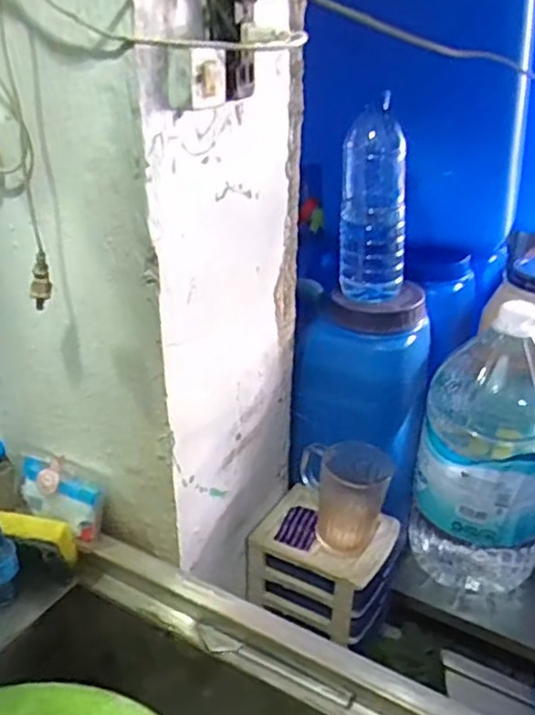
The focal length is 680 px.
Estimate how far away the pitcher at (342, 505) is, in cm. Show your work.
Opposite edges: (347, 441), (347, 557)
Real size ≈ 14.7 cm
Apparent size = 557 - 441 = 116 px
Distance from the camera = focal length * real size / apparent size = 680 * 14.7 / 116 = 86.2 cm
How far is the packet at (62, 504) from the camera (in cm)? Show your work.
Opposite edges: (20, 471), (101, 521)
Real size ≈ 10.3 cm
Apparent size = sqrt((101 - 20)^2 + (521 - 471)^2) = 95 px
Distance from the camera = focal length * real size / apparent size = 680 * 10.3 / 95 = 73.7 cm
